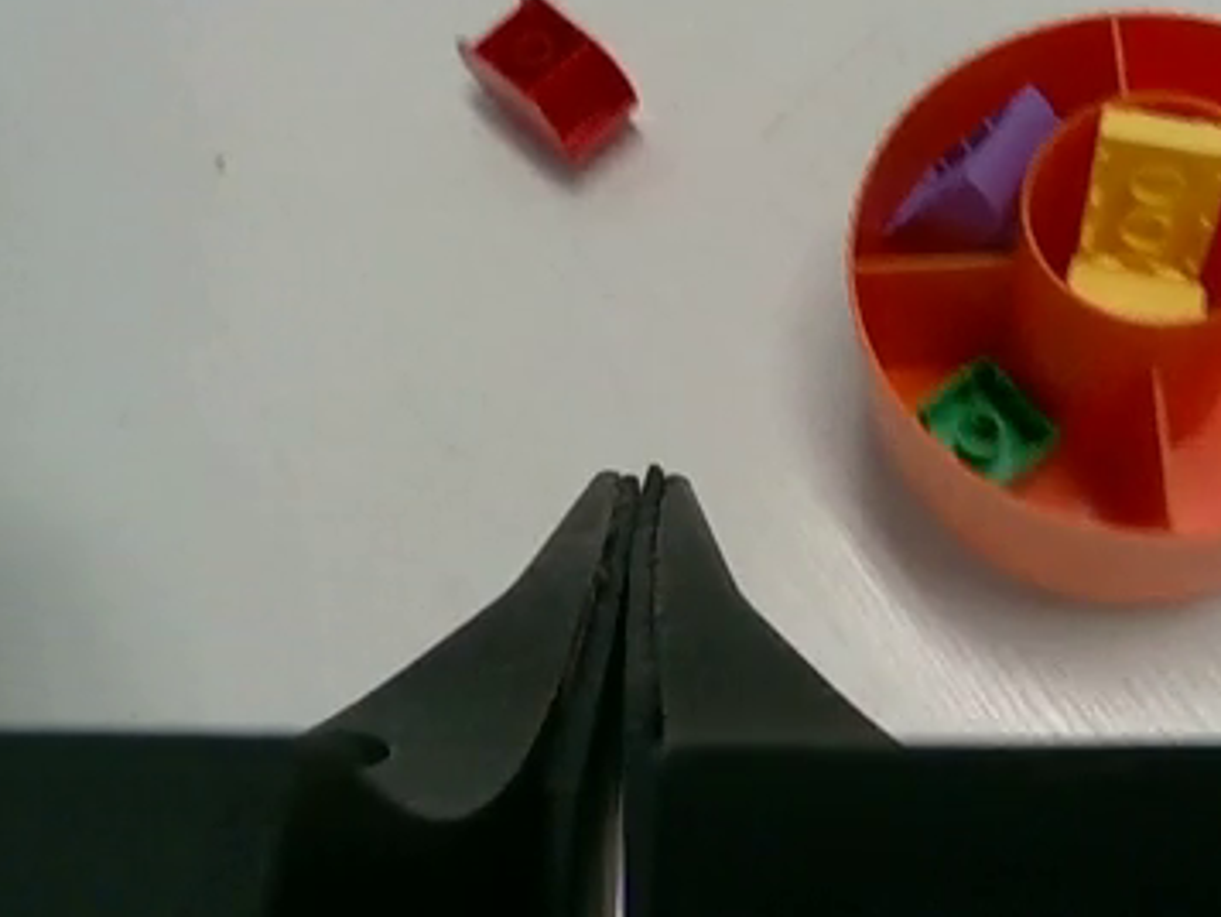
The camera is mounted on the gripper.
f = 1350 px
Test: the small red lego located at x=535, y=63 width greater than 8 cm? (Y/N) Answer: N.
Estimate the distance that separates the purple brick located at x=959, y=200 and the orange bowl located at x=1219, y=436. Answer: ~12.0 cm.
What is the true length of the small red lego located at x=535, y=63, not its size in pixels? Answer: ~5.5 cm.
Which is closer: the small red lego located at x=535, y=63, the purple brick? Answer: The purple brick.
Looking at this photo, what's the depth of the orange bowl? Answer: ~39.2 cm.
